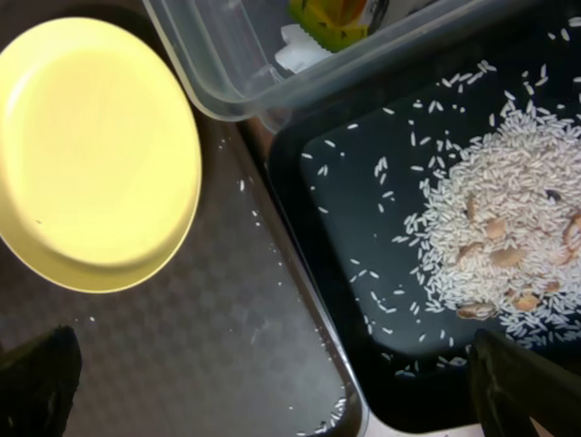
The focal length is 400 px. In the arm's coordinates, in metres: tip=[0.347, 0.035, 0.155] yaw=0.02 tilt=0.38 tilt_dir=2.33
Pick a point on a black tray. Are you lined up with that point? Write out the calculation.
Black tray: pixel (419, 403)
Spot straight below the gripper: (336, 236)
Error right in the picture ≈ 0.056 m
Error up in the picture ≈ -0.104 m
Picture right, in the arm's axes = (cos(yaw), sin(yaw)) = (cos(0.02), sin(0.02)) = (1.000, 0.020)
Picture up, in the arm's axes = (-sin(yaw), cos(yaw)) = (-0.020, 1.000)
Move = error right × picture right + error up × picture up = 0.056 × (1.000, 0.020) + (-0.104) × (-0.020, 1.000) = (0.058, -0.103) m
Target = tip + move = (0.347, 0.035) + (0.058, -0.103) = (0.405, -0.068) m
Distance to move = √(0.058² + (-0.103)²) = 0.118 m
Lined up (within 0.02 m)? 0.118 ≥ 0.02, so no
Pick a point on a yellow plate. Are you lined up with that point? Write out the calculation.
Yellow plate: pixel (86, 162)
Spot straight below the gripper: (336, 236)
Error right in the picture ≈ -0.181 m
Error up in the picture ≈ 0.045 m
Picture right, in the arm's axes = (cos(yaw), sin(yaw)) = (cos(0.02), sin(0.02)) = (1.000, 0.020)
Picture up, in the arm's axes = (-sin(yaw), cos(yaw)) = (-0.020, 1.000)
Move = error right × picture right + error up × picture up = -0.181 × (1.000, 0.020) + 0.045 × (-0.020, 1.000) = (-0.182, 0.041) m
Target = tip + move = (0.347, 0.035) + (-0.182, 0.041) = (0.165, 0.076) m
Distance to move = √((-0.182)² + 0.041²) = 0.187 m
Lined up (within 0.02 m)? 0.187 ≥ 0.02, so no
